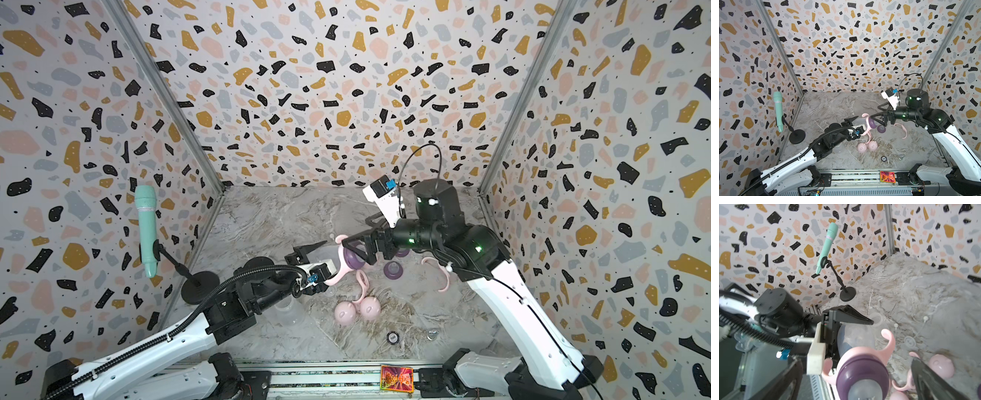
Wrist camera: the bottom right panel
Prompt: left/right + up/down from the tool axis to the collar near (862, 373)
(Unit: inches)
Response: right 0.2 in, then down 1.1 in

